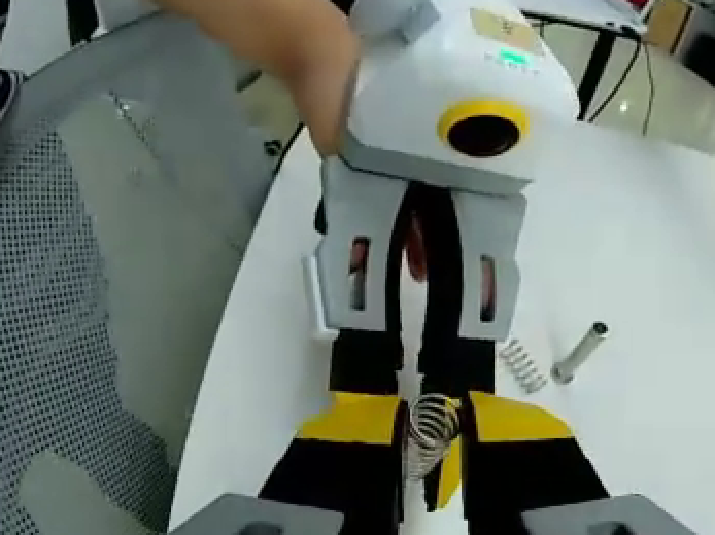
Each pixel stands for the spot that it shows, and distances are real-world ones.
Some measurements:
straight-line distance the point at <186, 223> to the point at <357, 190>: 19.1 cm
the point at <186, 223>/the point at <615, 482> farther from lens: the point at <186, 223>
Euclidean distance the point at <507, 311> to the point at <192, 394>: 21.4 cm
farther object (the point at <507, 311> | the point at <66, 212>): the point at <66, 212>
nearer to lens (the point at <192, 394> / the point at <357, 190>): the point at <357, 190>
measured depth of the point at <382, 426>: 9.7 cm
